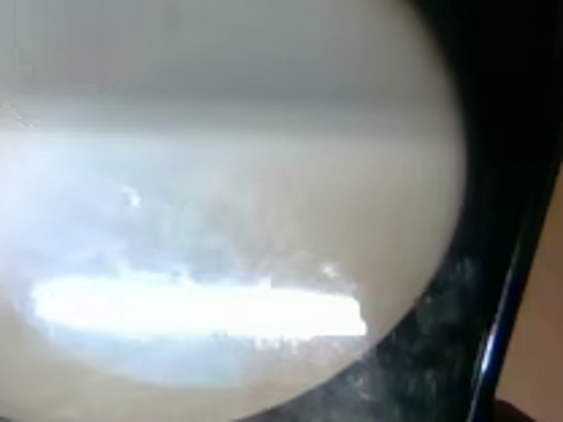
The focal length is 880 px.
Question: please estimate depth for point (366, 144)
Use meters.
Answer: Somewhere near 0.077 metres.

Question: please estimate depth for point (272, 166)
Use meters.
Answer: Somewhere near 0.077 metres.

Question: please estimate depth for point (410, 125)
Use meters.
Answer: Somewhere near 0.076 metres.

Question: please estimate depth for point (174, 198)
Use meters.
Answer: Somewhere near 0.077 metres.

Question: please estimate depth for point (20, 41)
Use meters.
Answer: Somewhere near 0.068 metres.

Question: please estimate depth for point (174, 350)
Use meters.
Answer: Somewhere near 0.084 metres.

